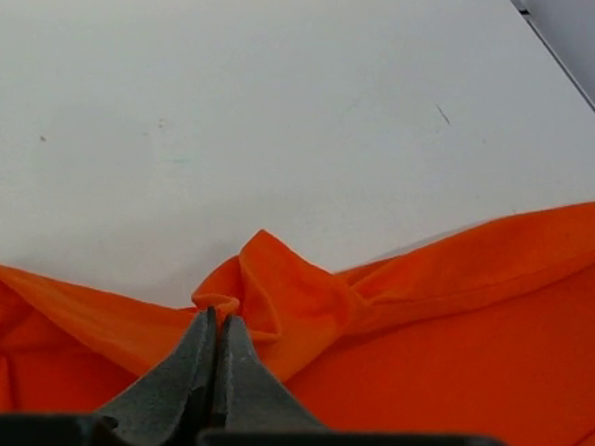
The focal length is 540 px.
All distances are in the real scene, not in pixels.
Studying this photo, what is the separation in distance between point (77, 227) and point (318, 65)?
0.274 metres

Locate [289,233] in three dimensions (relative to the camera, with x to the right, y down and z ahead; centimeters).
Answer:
(-0.7, 0.8, 38.3)

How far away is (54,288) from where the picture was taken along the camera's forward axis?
0.918 feet

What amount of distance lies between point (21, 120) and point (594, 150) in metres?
0.579

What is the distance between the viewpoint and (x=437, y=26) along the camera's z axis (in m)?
0.618

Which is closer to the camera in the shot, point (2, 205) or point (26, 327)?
point (26, 327)

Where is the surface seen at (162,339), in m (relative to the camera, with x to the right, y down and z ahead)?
(-0.071, 0.061, 0.274)

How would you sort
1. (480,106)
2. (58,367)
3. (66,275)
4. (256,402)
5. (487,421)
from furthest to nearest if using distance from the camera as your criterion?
1. (480,106)
2. (487,421)
3. (66,275)
4. (58,367)
5. (256,402)

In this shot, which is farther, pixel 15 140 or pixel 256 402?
pixel 15 140

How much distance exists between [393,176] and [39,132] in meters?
0.277

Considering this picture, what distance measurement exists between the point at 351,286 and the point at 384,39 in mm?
303

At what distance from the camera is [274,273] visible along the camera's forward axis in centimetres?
34.3

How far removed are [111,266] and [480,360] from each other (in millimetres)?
268

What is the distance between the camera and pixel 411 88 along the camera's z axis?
537mm

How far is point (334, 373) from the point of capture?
0.339 meters

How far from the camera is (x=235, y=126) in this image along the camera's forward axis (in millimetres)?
413

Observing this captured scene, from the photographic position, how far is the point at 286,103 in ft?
1.482

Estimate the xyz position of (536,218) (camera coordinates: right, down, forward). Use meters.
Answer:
(0.201, -0.002, 0.476)

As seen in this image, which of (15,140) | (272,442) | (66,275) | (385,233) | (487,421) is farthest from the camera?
(385,233)

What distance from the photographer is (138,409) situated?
3.08 inches

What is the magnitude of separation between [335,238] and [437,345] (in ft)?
0.343

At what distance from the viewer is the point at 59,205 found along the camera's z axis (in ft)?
1.043

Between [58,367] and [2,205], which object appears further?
[2,205]
